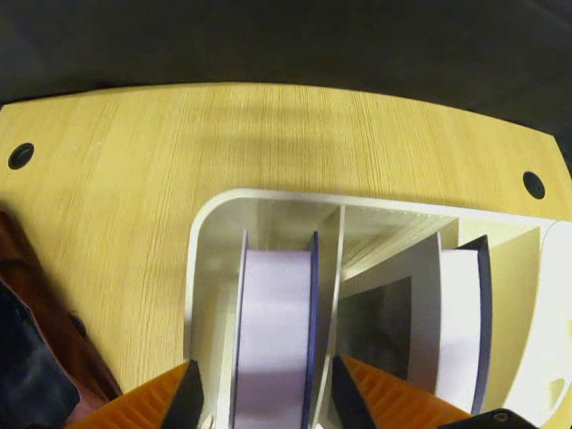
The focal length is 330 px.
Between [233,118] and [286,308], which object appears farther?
[233,118]

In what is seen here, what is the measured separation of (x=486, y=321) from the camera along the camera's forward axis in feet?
0.400

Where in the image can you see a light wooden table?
(133,161)

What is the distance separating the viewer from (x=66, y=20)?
0.779 feet

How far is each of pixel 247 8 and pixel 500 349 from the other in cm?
43.1

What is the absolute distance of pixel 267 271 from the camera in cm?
13.8

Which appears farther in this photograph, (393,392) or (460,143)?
(460,143)

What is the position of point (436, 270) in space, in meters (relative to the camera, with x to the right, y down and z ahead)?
(0.071, 0.028, 0.138)

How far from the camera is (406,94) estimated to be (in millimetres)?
437

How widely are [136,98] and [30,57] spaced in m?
0.193

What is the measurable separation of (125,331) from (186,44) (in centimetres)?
39.3

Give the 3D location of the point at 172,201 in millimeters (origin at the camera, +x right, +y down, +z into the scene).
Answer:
(-138, -19, 379)

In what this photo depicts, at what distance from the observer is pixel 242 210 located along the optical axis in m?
0.207

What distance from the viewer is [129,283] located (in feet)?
1.117

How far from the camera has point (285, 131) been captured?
426 millimetres

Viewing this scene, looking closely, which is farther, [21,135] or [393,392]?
[21,135]

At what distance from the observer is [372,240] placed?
256 millimetres

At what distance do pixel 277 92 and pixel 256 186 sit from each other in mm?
175
